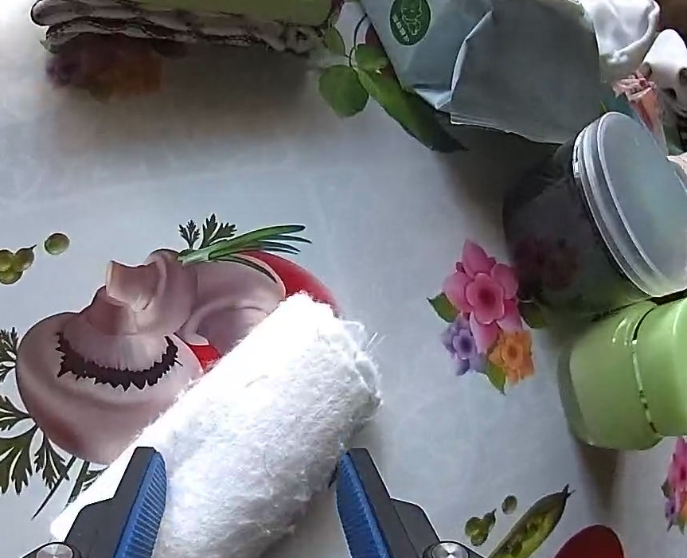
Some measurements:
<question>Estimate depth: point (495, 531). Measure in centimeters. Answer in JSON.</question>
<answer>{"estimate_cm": 16.1}</answer>
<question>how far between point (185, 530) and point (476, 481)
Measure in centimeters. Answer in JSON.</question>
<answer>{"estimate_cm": 10.6}</answer>
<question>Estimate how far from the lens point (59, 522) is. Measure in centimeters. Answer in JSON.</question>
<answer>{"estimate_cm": 10.6}</answer>
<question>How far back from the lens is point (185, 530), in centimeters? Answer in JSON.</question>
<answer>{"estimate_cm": 10.4}</answer>
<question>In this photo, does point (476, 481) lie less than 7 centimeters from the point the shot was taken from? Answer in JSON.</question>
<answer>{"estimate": false}</answer>
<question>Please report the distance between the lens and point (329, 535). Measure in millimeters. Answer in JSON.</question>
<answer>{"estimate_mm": 138}</answer>
